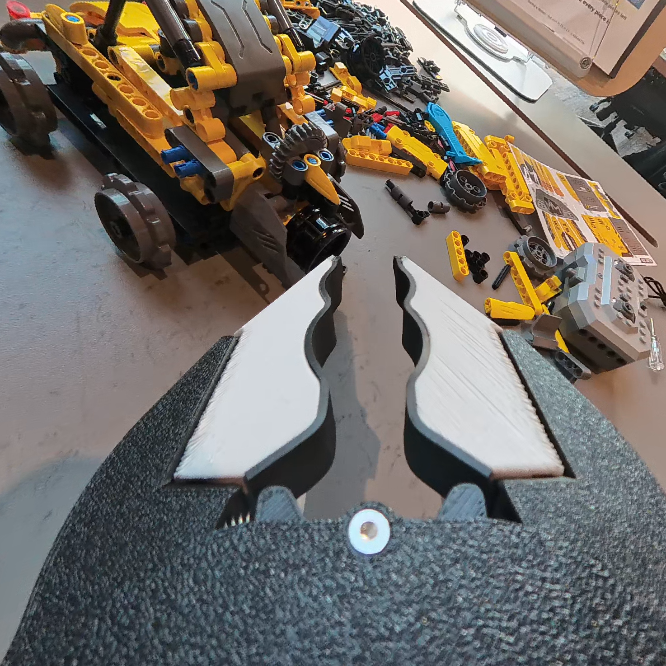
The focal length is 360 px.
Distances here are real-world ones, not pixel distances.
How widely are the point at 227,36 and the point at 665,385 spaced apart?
369 mm

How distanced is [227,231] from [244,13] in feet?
0.28

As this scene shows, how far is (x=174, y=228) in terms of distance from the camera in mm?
168

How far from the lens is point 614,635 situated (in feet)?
0.14

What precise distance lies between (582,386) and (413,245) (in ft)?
0.50

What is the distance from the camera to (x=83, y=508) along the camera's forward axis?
68 millimetres

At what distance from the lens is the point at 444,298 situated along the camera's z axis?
106mm

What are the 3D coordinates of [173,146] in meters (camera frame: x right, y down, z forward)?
(-0.062, -0.075, 0.146)

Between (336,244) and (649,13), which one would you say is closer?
(336,244)

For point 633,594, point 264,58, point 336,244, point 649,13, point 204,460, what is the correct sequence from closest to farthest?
point 633,594, point 204,460, point 264,58, point 336,244, point 649,13

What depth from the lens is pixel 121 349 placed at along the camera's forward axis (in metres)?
0.16

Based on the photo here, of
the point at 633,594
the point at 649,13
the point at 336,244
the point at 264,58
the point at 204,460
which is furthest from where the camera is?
the point at 649,13

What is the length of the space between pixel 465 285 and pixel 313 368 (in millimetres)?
186

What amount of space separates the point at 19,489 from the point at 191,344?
0.220ft

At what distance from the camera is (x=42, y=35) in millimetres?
163

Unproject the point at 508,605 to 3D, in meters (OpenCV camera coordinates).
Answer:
(0.022, 0.033, 0.046)

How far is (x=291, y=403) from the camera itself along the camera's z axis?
79 millimetres

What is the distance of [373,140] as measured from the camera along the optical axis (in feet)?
0.85

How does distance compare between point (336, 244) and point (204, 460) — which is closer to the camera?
point (204, 460)

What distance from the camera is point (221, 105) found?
0.14 metres

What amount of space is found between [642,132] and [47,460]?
13.920 ft

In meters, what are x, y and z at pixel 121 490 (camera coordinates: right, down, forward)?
(-0.034, 0.025, 0.067)
